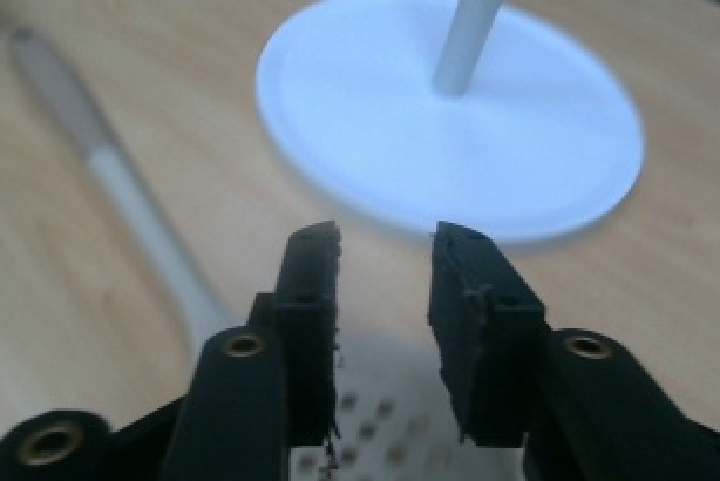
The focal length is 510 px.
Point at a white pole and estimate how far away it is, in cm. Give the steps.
Position in the image: (451, 73)
Opposite edges: (453, 19), (488, 32)
Apparent span = sqrt((488 - 453)^2 + (32 - 19)^2) = 37 px
True span: about 1.8 cm
Distance = focal length * true span / apparent span = 510 * 1.8 / 37 = 24.8 cm
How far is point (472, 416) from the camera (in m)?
0.079
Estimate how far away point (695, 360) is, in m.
0.203
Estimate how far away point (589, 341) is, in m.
0.071
